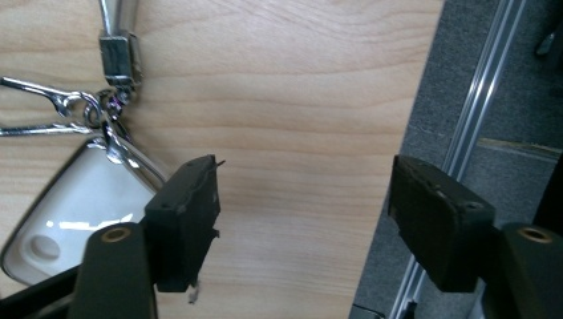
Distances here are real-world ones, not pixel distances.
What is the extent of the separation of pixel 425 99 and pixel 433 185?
876 mm

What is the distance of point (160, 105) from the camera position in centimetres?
11.6

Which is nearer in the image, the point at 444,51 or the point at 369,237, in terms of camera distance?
the point at 369,237

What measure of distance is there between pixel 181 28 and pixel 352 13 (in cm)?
7.0

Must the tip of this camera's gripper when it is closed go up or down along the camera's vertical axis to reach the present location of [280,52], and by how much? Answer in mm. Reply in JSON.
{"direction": "up", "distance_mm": 50}

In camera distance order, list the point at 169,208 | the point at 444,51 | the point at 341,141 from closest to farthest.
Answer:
the point at 169,208, the point at 341,141, the point at 444,51

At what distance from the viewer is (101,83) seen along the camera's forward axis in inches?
4.30

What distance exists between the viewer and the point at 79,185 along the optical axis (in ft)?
0.359

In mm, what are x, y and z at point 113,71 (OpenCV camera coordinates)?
(-55, -29, 95)

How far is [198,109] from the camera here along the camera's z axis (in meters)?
0.119

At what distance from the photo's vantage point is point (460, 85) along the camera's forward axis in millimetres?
850

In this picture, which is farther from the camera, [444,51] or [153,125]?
[444,51]

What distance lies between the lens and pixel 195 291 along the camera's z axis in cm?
14.2

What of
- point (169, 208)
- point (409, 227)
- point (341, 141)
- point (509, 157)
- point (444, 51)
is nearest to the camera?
point (169, 208)

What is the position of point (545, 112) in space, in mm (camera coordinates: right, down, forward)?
(811, -144, 881)

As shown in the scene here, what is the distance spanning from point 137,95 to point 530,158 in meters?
1.234

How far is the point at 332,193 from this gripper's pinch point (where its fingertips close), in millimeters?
35

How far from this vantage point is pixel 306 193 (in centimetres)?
13.9

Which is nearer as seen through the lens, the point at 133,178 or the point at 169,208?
the point at 169,208

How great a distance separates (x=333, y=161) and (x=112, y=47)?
9.9 cm

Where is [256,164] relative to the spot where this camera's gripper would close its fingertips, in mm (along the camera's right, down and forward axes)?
(-20, -4, 18)

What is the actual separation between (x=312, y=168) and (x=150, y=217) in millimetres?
84

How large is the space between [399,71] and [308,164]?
59 millimetres

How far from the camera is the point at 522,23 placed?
78.1cm

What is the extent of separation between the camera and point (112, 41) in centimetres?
9.2

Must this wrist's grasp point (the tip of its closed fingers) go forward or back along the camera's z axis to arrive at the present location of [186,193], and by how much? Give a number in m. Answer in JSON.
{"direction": "back", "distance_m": 0.039}

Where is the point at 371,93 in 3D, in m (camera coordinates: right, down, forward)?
(0.041, -0.030, 0.131)
